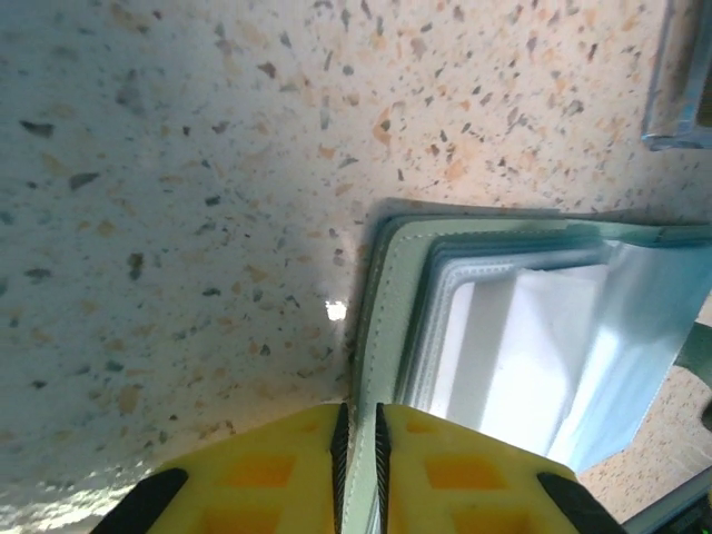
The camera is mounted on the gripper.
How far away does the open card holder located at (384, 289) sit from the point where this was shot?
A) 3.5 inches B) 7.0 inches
A
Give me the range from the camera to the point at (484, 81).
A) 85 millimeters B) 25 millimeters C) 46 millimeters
A
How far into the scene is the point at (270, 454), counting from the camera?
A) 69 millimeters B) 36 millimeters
A
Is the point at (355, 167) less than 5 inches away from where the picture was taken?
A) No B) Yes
B
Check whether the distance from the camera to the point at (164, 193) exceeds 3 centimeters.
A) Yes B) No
A
